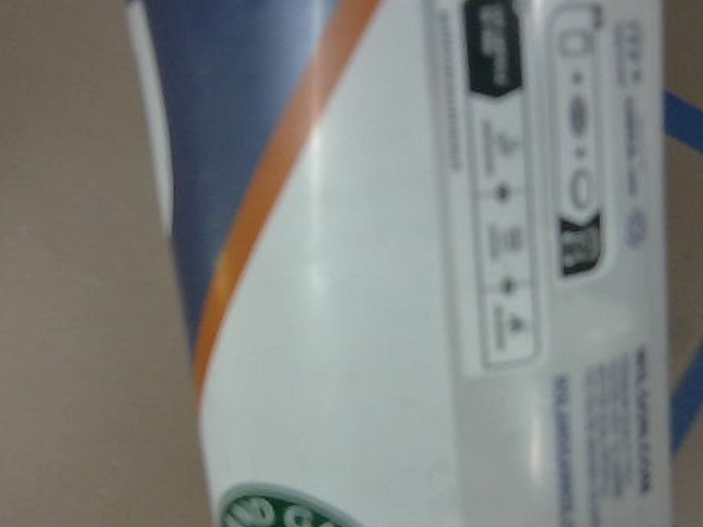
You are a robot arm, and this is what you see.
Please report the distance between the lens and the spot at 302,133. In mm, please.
79
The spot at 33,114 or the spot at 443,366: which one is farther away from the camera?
spot at 33,114
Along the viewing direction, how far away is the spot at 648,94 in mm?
87
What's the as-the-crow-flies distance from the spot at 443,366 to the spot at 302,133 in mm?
30
